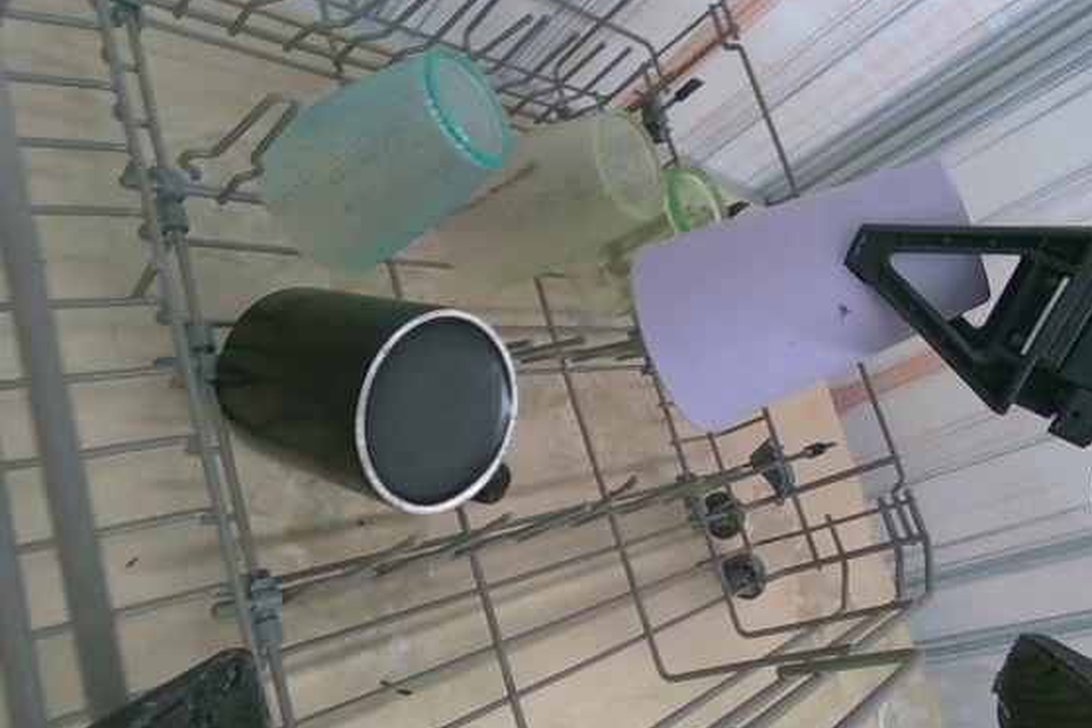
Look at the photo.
1. The arm must reach the black mug, starting from the pale purple tumbler at (755, 312); which direction across the image is that, right or left?
[A] left
[B] right
A
2. If someone who confuses left with right were asked to point at the object on the right here, which would they point at, the pale purple tumbler at (755, 312) or the black mug?
[A] the pale purple tumbler
[B] the black mug
B
